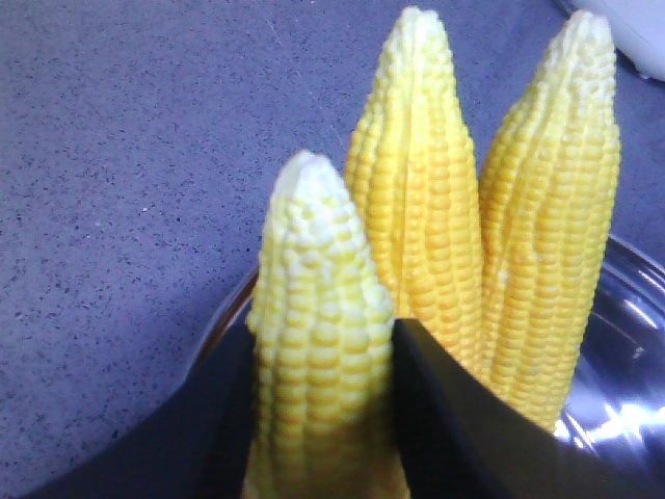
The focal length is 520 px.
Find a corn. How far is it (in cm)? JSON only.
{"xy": [322, 314], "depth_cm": 10.6}
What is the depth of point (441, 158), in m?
0.143
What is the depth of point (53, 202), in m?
0.299
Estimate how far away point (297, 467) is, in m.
0.109
